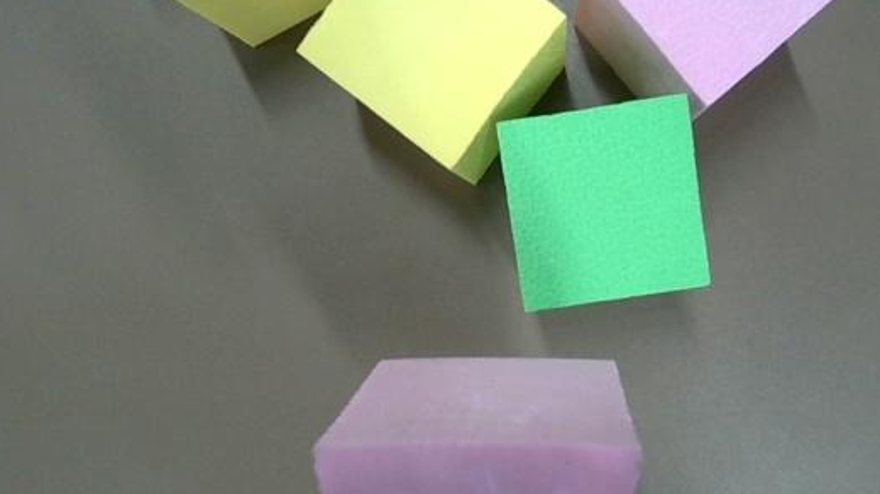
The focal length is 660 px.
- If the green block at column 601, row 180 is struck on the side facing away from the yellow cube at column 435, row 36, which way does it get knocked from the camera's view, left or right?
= left
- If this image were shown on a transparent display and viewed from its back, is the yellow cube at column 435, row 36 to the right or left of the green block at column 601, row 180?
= right
